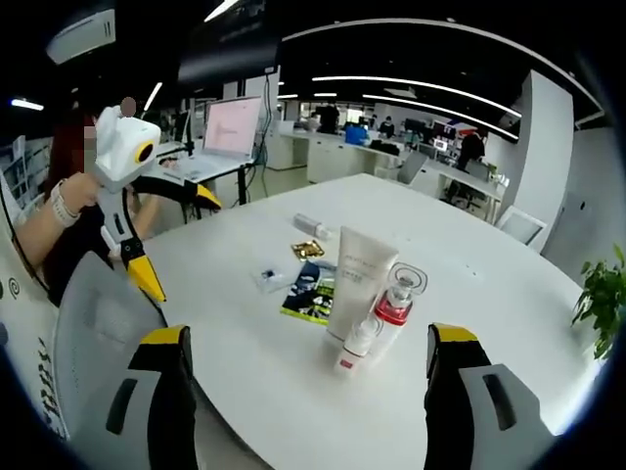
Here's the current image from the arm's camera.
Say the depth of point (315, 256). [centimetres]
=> around 46.8 cm
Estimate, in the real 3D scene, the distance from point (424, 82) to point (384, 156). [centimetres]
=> around 291.5 cm
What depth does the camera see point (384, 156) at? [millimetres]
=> around 2416 mm
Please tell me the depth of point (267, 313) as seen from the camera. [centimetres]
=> around 32.3 cm
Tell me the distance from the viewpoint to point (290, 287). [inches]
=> around 15.0 in
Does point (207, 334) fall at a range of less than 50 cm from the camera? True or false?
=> true
